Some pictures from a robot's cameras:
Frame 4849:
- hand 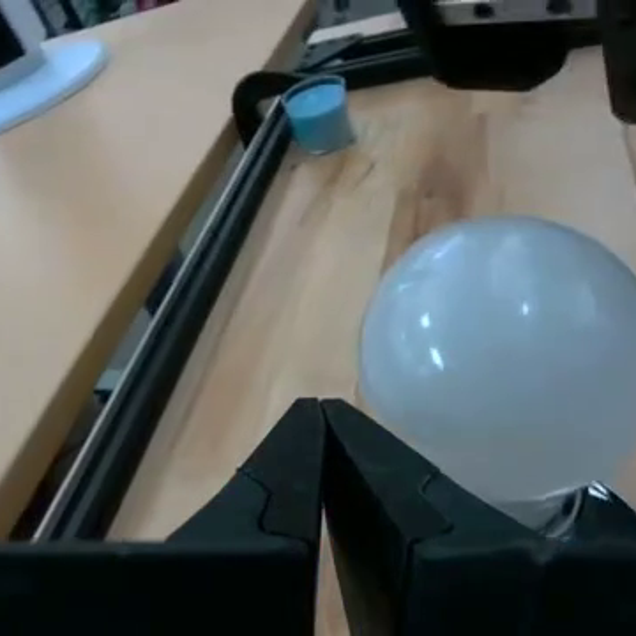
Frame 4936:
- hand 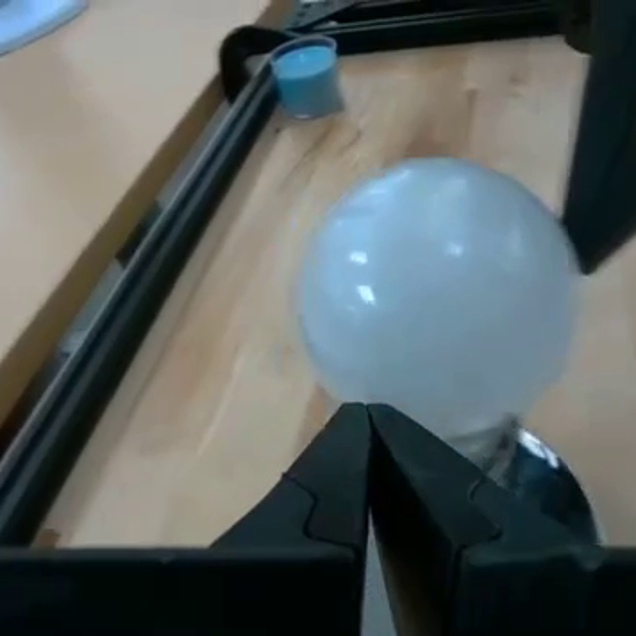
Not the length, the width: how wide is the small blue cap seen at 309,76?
approximately 4.8 centimetres
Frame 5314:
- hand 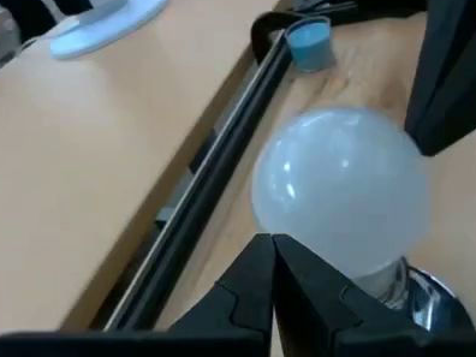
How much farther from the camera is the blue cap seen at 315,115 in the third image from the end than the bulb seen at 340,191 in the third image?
32.8 centimetres
